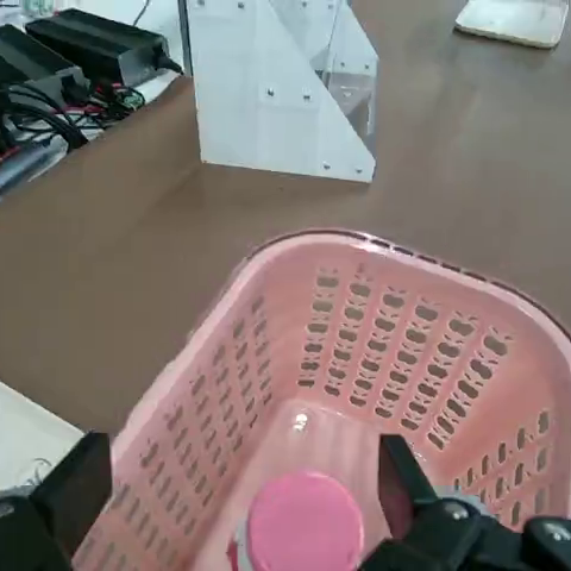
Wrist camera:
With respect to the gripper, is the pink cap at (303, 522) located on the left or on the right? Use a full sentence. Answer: Relative to my fingers, the pink cap at (303, 522) is on my right.
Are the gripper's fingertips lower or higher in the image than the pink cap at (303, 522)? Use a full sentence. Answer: In the image, the gripper's fingertips appear higher than the pink cap at (303, 522).
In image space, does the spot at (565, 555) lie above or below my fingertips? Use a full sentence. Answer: In the photo, the spot at (565, 555) is below the fingertips.
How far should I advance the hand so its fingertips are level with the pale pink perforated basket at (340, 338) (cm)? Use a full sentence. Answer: The approach-axis offset between the TCP and the pale pink perforated basket at (340, 338) is 18.3 centimetres.
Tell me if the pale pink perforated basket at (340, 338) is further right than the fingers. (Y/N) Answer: Y
